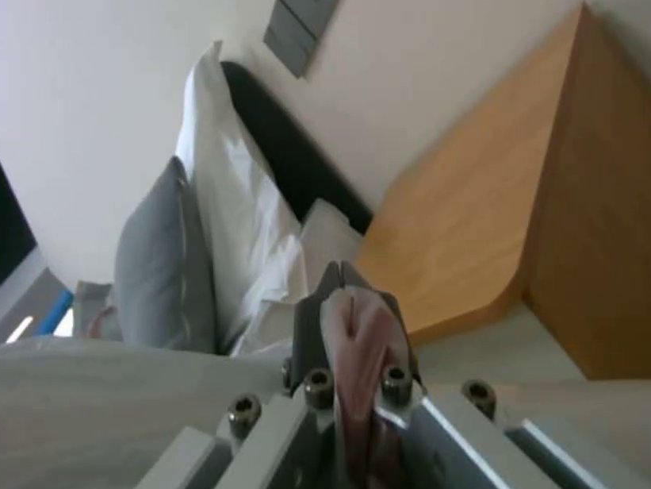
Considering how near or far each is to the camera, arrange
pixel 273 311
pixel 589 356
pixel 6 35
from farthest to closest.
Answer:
pixel 6 35 > pixel 273 311 > pixel 589 356

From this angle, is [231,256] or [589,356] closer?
[589,356]

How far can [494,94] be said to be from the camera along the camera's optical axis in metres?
0.540

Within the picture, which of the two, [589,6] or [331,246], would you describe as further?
[331,246]

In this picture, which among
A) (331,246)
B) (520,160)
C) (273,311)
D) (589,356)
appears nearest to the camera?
(589,356)

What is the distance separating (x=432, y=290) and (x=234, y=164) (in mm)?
511

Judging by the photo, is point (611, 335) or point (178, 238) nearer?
point (611, 335)

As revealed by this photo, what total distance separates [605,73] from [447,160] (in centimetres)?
19.0

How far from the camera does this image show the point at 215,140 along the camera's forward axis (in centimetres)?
77.9

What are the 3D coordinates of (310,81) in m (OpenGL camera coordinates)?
(-0.030, 0.234, -0.741)

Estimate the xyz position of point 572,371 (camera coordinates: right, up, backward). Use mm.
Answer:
(201, -78, -318)

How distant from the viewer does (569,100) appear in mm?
383

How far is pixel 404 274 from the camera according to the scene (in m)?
0.467

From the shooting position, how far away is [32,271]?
409.8 centimetres

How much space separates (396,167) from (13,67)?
60.34 inches

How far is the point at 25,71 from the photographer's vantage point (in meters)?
1.381

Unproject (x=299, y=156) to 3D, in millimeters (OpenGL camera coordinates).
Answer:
(-57, 140, -825)

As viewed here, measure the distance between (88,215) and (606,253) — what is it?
2.295 meters

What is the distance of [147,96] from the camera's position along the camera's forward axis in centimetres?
106.9

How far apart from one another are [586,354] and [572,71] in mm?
223

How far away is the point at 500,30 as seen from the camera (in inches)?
20.69

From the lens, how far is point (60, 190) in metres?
2.045

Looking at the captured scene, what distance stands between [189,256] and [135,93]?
1.857 ft
